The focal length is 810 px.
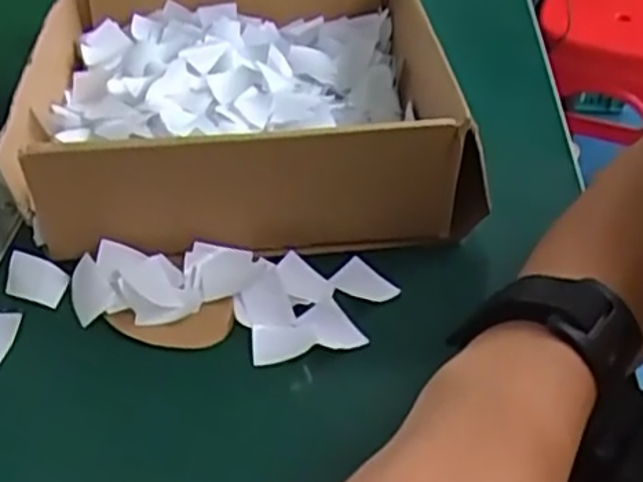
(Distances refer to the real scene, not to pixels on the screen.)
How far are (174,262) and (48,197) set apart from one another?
6.5 cm

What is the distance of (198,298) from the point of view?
37.8 cm

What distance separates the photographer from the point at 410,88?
0.475m

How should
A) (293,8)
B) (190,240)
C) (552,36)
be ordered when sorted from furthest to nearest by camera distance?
(552,36) > (293,8) > (190,240)

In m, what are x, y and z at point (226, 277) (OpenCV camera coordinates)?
(-0.045, 0.017, 0.386)

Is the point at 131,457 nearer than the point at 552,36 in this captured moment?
Yes

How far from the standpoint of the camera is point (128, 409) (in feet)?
1.149

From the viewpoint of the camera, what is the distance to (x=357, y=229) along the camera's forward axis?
399 millimetres

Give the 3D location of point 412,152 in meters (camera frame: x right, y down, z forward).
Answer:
(0.042, -0.041, 0.373)

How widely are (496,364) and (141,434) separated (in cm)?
16.4

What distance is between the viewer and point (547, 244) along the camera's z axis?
0.356m

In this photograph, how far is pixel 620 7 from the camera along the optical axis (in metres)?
1.321

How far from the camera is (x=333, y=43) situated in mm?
507

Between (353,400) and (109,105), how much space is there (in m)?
0.207

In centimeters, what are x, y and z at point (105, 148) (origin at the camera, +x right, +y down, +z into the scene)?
(-9.2, -4.0, 34.5)

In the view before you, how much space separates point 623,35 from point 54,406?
1256 millimetres

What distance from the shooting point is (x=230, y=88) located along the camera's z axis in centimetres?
44.4

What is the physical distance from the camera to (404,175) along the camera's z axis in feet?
1.249

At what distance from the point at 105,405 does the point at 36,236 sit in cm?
9.3

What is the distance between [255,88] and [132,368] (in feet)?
0.574

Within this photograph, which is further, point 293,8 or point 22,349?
point 293,8

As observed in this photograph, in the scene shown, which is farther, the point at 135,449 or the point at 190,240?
the point at 190,240

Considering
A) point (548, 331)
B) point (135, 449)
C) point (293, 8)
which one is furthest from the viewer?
point (293, 8)
